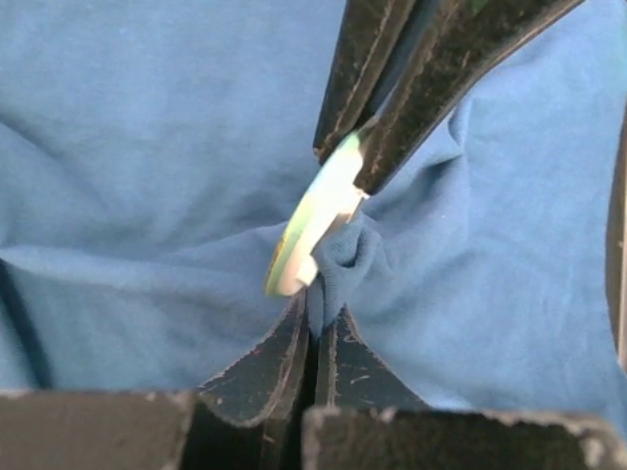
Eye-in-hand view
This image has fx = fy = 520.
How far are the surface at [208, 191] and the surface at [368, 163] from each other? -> 146 mm
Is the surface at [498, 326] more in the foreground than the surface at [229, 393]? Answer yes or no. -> no
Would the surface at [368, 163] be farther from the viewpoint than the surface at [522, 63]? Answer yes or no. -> no
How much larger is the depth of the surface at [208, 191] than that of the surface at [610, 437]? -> 199 mm
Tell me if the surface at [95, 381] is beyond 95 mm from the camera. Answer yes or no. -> yes
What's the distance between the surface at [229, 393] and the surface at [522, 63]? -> 249 mm
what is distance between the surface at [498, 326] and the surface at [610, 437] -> 217 mm
